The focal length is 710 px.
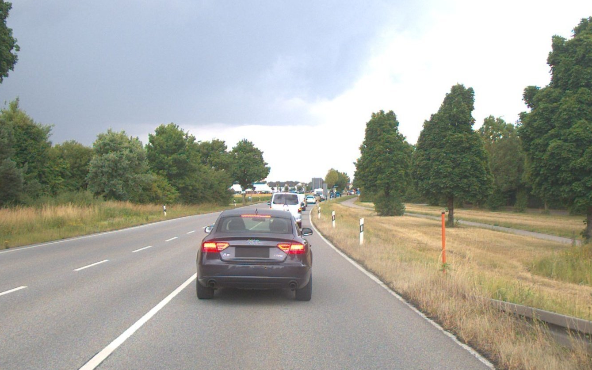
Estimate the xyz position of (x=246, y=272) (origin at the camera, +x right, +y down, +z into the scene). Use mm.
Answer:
(-695, 1184, 10061)

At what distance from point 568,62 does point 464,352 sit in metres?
29.1

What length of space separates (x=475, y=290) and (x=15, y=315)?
6.35 m

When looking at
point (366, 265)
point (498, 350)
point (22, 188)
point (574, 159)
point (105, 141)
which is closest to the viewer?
point (498, 350)

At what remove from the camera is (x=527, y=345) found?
23.3 ft

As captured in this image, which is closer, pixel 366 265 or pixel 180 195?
pixel 366 265

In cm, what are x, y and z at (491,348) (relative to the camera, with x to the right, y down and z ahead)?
(204, 163, 746)

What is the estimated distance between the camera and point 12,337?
792 cm

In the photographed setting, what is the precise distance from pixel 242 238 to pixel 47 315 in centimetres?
281

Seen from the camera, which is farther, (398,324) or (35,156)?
(35,156)

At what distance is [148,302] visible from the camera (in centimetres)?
1097

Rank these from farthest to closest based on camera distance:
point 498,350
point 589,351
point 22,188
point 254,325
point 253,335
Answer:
point 22,188
point 254,325
point 253,335
point 498,350
point 589,351

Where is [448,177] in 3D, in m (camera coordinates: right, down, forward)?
(11.15, -0.49, 52.40)

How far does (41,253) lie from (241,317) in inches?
506

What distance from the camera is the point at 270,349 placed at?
24.7ft

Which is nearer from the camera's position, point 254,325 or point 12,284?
point 254,325

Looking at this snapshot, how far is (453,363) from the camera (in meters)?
6.92

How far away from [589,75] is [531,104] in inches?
139

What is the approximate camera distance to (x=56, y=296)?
1144 cm

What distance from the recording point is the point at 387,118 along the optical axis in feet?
245

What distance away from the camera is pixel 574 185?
106 feet

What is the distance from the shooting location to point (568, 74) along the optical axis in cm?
3361

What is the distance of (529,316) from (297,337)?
2578 millimetres
